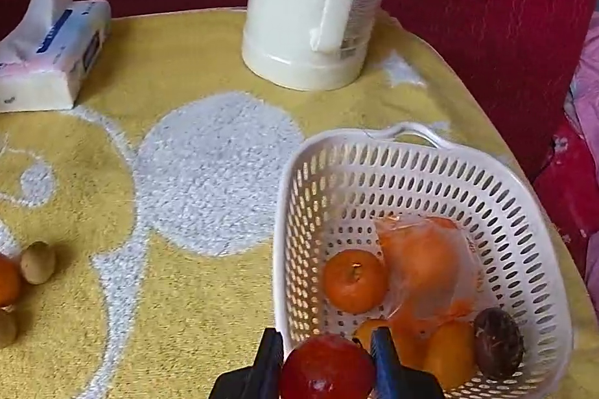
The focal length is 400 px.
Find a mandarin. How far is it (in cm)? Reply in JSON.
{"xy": [354, 279], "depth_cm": 22.5}
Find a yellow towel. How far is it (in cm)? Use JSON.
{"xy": [199, 302], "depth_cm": 23.2}
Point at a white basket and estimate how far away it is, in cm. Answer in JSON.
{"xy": [538, 224], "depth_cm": 22.9}
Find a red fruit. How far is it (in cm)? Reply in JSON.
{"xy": [326, 387], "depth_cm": 10.3}
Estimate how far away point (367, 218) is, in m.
0.275
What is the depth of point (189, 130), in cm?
29.8
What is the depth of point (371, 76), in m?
0.385
